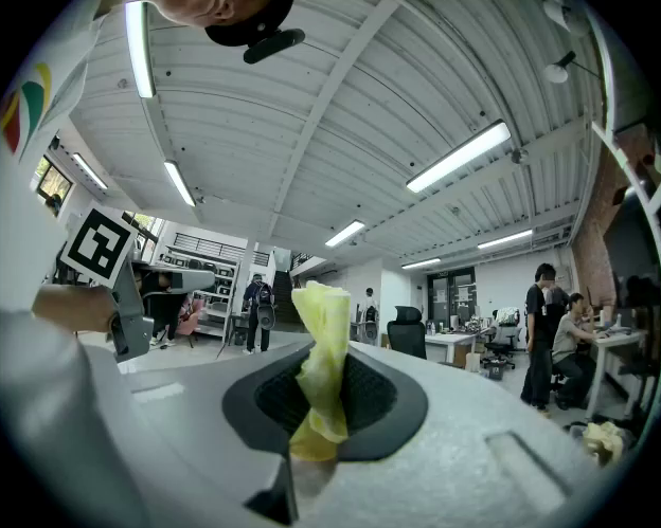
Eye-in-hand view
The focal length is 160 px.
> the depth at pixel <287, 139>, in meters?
Estimated at 1.537m.
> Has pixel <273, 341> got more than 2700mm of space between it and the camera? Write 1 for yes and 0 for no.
1
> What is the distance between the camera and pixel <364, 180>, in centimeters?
It's roughly 209.8cm from the lens.
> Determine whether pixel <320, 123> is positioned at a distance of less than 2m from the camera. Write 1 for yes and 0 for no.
1
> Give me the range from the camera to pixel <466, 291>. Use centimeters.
The camera is 417.9cm from pixel <466, 291>.
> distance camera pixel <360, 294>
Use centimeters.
Pixel <360, 294> sits about 514.6cm away.
